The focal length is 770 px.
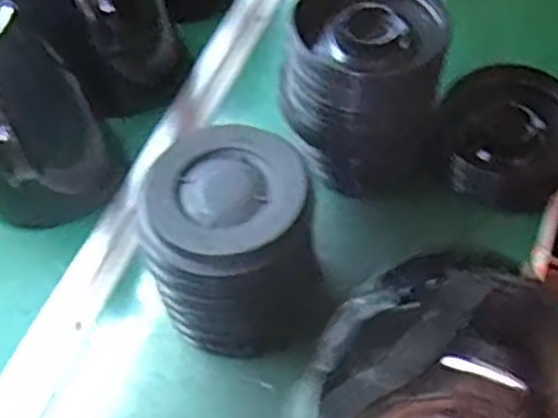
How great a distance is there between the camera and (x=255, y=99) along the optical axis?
76.1 cm

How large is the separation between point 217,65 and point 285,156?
0.898 feet

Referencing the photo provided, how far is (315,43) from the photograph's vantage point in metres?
0.585

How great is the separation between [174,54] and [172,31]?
2.4cm

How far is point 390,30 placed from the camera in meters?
0.592

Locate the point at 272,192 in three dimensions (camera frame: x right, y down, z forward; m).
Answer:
(-0.004, -0.012, 0.535)

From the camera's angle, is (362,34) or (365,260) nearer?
(362,34)

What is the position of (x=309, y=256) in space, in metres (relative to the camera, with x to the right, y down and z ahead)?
(0.025, 0.039, 0.634)

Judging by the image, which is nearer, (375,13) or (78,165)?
(375,13)

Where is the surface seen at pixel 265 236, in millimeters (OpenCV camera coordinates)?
(-8, 18, 518)

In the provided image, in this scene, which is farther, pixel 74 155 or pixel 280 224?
pixel 74 155

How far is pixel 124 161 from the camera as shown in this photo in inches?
29.41

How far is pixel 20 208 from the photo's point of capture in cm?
69.9

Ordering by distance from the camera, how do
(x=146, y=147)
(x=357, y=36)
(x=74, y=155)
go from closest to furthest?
(x=357, y=36) < (x=74, y=155) < (x=146, y=147)

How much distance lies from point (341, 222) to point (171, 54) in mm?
258

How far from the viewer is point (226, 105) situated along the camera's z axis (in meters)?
0.762

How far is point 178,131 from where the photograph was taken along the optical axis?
0.754m

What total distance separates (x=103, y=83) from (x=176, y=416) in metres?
0.313

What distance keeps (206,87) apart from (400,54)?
25.0 centimetres

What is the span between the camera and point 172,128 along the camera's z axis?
756 mm

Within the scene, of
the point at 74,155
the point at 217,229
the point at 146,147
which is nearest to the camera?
the point at 217,229

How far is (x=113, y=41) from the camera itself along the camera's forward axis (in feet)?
2.113

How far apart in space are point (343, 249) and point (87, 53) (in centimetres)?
28.5
